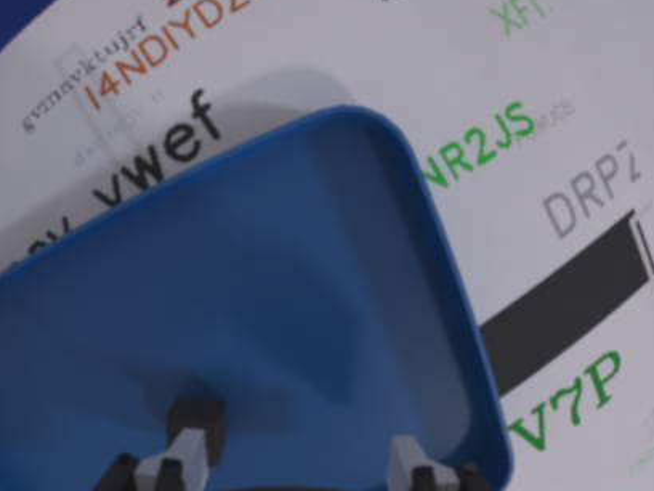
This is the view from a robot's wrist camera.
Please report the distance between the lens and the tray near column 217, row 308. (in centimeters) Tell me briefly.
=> About 16.8 cm.
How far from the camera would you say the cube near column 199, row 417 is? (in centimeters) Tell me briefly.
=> Its depth is about 15.4 cm.
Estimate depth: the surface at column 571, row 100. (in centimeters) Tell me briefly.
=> It's roughly 16.9 cm from the lens.
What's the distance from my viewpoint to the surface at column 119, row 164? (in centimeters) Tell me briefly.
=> Approximately 16.4 cm.
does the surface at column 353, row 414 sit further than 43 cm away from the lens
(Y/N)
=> N
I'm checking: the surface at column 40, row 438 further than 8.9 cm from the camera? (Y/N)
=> Y
